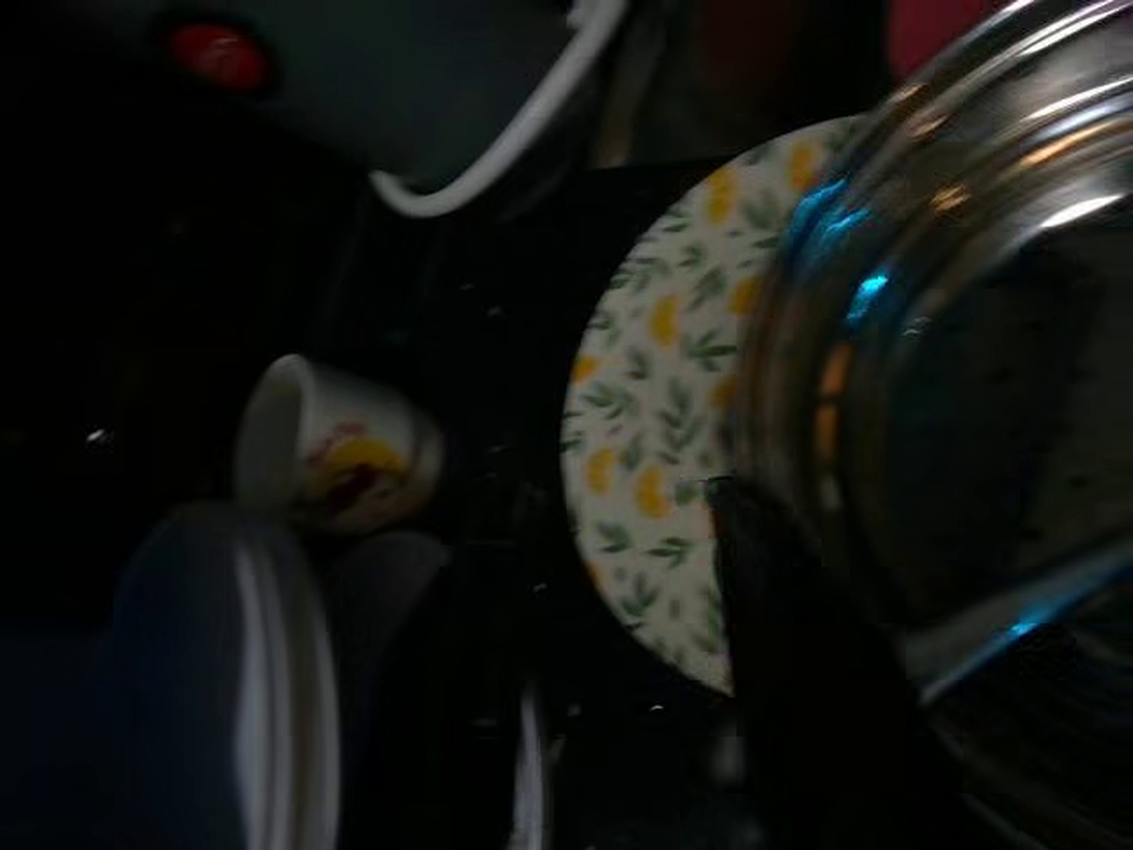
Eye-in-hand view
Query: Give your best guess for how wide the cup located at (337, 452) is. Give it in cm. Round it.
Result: About 7 centimeters across.
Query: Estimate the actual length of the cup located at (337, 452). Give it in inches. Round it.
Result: 4 inches, roughly.
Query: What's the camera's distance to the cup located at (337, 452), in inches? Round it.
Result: The depth is 13 inches.
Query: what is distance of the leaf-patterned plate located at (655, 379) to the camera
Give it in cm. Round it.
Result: 28 centimeters from the camera.
